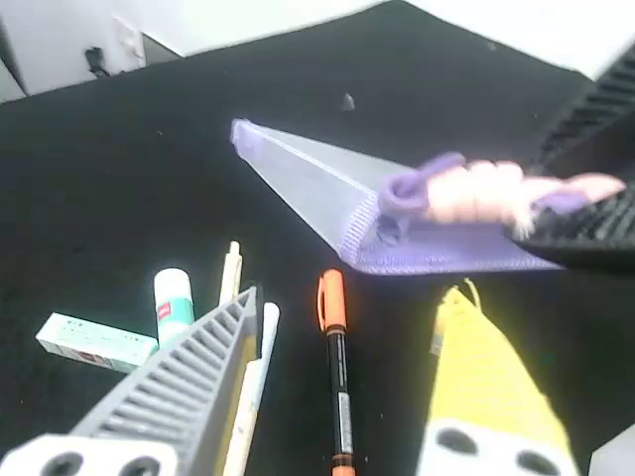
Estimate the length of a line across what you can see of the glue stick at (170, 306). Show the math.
Real span ≈ 2.0 cm
Opposite edges: (156, 308), (192, 305)
Apparent span = sqrt((192 - 156)^2 + (308 - 305)^2) = 36 px
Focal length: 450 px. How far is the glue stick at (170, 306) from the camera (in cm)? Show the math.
Depth = focal length * real span / apparent span = 450 * 2.0 / 36 = 25.0 cm
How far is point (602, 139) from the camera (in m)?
0.117
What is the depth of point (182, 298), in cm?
26.5
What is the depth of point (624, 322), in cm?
29.7
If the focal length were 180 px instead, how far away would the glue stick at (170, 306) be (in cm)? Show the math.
Depth = focal length * real span / apparent span = 180 * 2.0 / 36 = 10.0 cm
